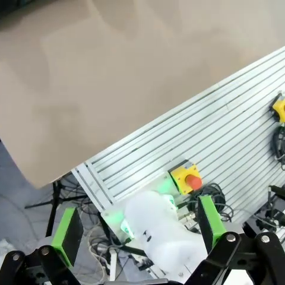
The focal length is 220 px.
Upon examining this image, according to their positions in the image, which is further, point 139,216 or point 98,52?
point 139,216

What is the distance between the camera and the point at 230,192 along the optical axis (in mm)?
758

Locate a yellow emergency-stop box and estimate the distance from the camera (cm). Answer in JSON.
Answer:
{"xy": [187, 177], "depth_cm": 61.0}

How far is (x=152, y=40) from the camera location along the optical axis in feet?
1.448

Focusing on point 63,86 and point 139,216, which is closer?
point 63,86

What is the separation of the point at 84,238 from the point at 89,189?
1049 millimetres

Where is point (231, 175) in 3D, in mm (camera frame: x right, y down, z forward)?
(329, 123, 745)

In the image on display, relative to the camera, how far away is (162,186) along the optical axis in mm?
652

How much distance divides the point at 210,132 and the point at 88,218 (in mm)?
1091

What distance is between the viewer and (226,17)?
0.483 m

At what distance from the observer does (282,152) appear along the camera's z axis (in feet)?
2.506

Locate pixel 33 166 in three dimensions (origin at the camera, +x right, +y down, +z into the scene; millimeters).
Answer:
(-230, 50, 412)

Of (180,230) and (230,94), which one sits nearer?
(180,230)

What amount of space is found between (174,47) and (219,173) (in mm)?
467

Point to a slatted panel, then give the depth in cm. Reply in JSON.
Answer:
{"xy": [212, 131], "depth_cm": 68.7}

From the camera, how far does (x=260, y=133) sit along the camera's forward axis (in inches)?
29.72

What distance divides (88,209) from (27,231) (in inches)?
19.60

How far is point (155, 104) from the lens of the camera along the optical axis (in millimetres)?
469

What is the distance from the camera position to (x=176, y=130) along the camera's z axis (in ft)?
2.129
